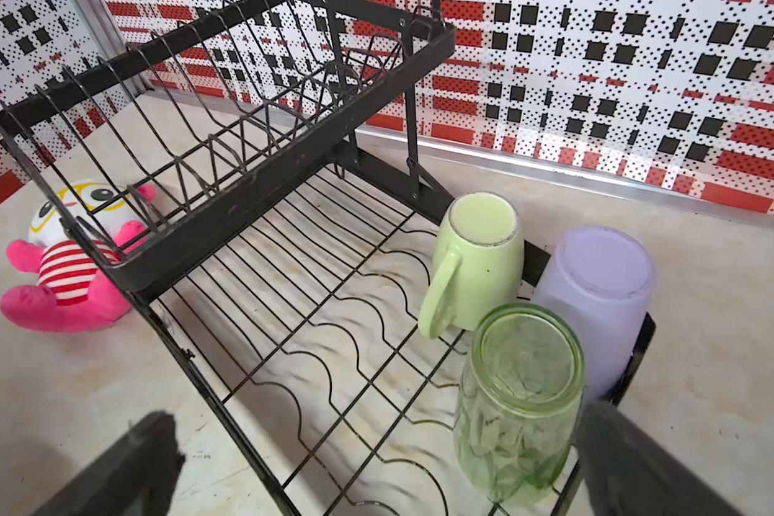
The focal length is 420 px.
Horizontally, the gripper falls on this side of the lilac plastic tumbler at (595, 286) in the photo: left
If the lilac plastic tumbler at (595, 286) were picked up and set down at the dish rack at (273, 273), it would have traveled across the image to the left.
Pushing the lilac plastic tumbler at (595, 286) to the dish rack at (273, 273) moves it, in depth from the camera, farther
